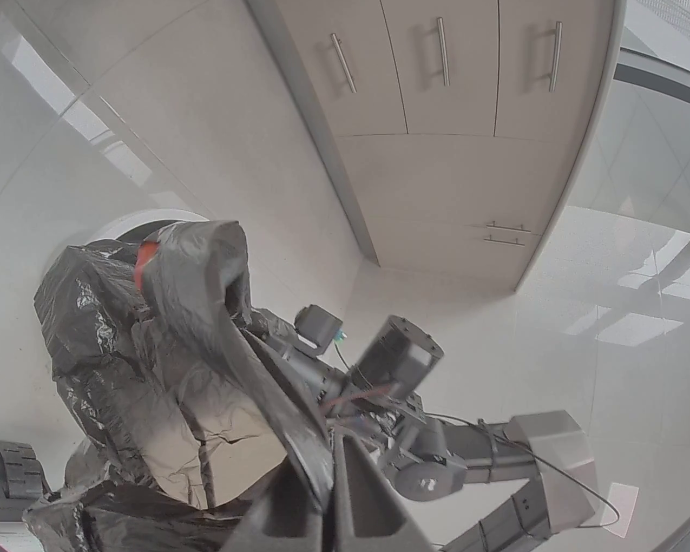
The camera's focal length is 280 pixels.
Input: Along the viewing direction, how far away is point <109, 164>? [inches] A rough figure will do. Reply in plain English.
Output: 14 inches, roughly.
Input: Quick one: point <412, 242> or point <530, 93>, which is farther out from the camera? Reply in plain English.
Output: Point <412, 242>, by depth.
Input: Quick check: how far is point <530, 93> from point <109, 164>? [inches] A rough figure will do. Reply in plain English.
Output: 32 inches
